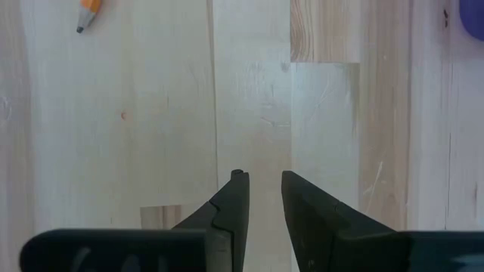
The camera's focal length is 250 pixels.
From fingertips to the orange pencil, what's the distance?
0.12 m

